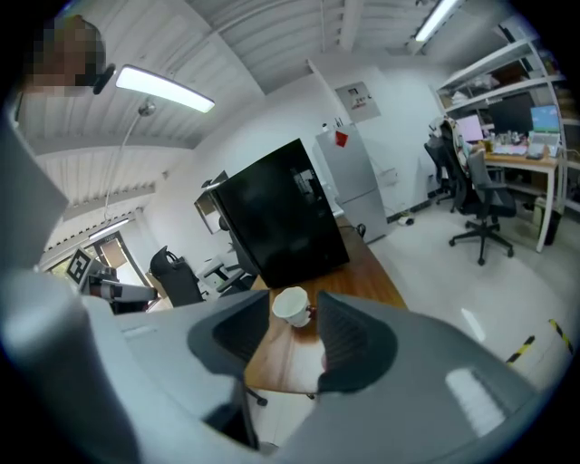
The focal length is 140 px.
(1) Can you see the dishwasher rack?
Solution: No.
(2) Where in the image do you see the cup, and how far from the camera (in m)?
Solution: (293, 306), 0.39 meters
